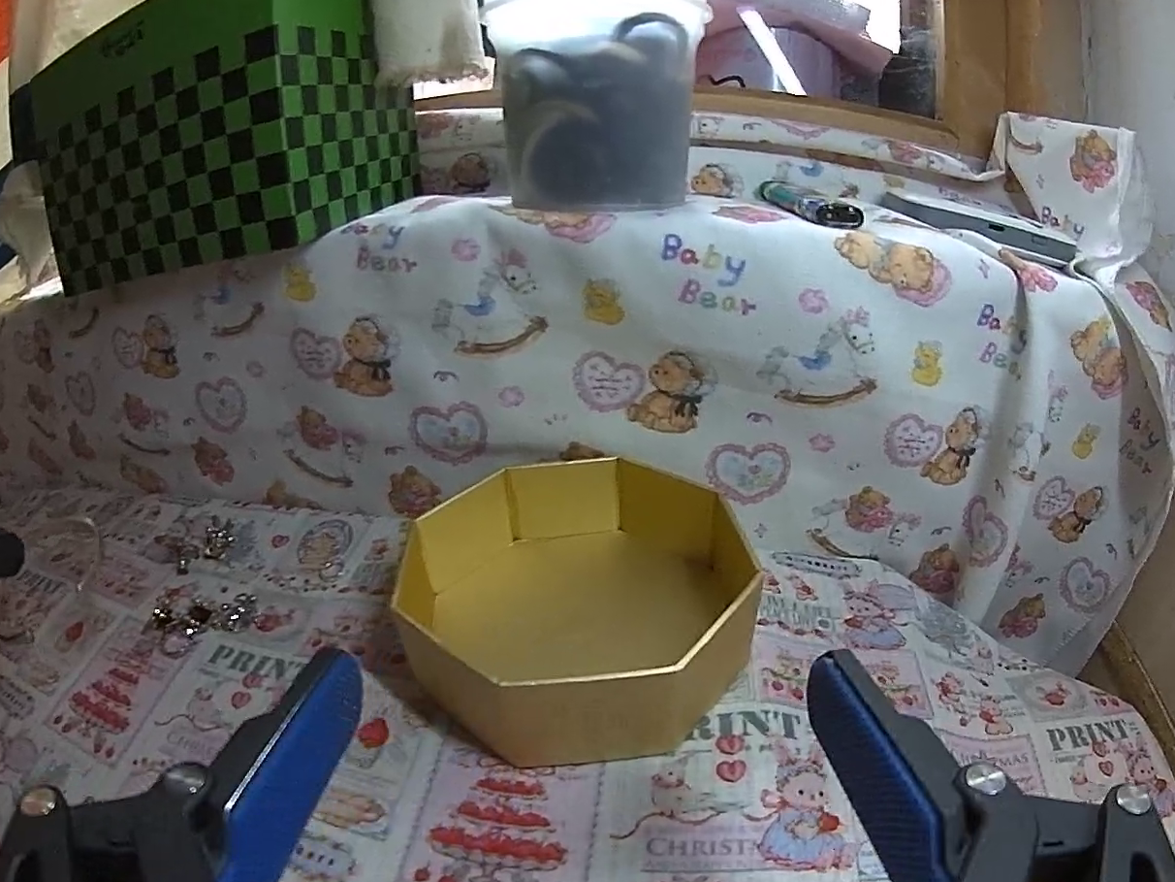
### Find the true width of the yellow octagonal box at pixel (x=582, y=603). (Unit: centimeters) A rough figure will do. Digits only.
11

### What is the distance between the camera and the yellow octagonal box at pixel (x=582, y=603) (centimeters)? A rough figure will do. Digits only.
23

